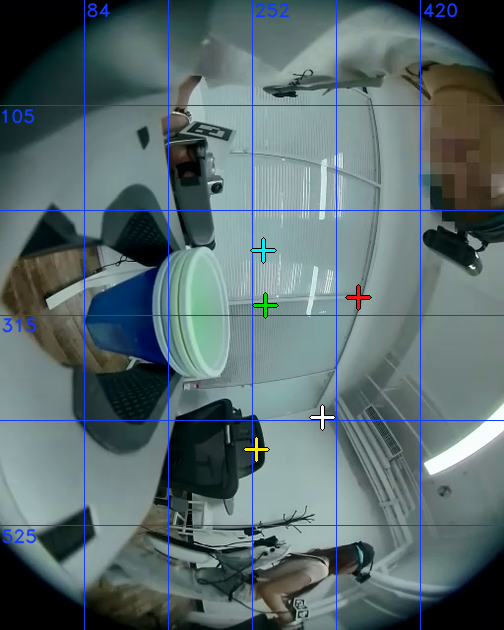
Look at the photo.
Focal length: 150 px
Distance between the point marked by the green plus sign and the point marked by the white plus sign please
Approximately 8.4 feet.

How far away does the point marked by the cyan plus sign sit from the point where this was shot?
3.4 feet from the camera.

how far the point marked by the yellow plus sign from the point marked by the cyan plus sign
They're about 3.9 feet apart.

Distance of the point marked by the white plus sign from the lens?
Estimated at 7.6 feet.

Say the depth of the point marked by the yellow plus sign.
Around 1.7 feet.

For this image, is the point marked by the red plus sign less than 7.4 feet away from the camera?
yes

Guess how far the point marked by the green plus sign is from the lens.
It's roughly 4.1 feet from the lens.

